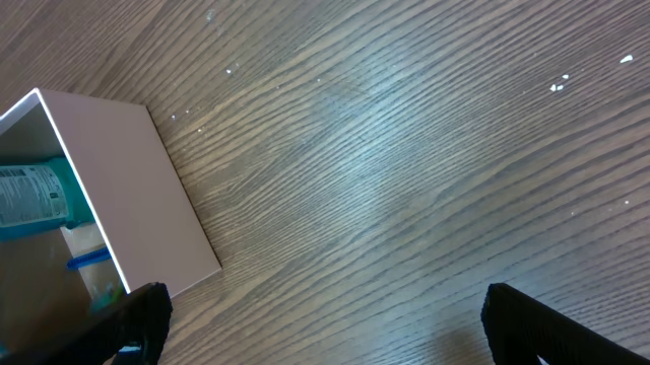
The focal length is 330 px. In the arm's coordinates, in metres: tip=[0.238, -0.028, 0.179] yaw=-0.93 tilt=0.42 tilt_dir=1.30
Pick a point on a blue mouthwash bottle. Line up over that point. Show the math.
Blue mouthwash bottle: at (44, 206)
Going straight down, the gripper lands at: (383, 202)
Error right in the picture ≈ -0.306 m
Error up in the picture ≈ -0.010 m
Picture right, in the arm's axes = (cos(yaw), sin(yaw)) = (cos(-0.93), sin(-0.93)) = (0.598, -0.802)
Picture up, in the arm's axes = (-sin(yaw), cos(yaw)) = (0.802, 0.598)
Move = error right × picture right + error up × picture up = -0.306 × (0.598, -0.802) + (-0.010) × (0.802, 0.598) = (-0.191, 0.239) m
New position = tip + move = (0.238, -0.028) + (-0.191, 0.239) = (0.047, 0.211) m
Length of the move = √((-0.191)² + 0.239²) = 0.306 m
Already lined up (within 0.02 m)? 0.306 ≥ 0.02, so no
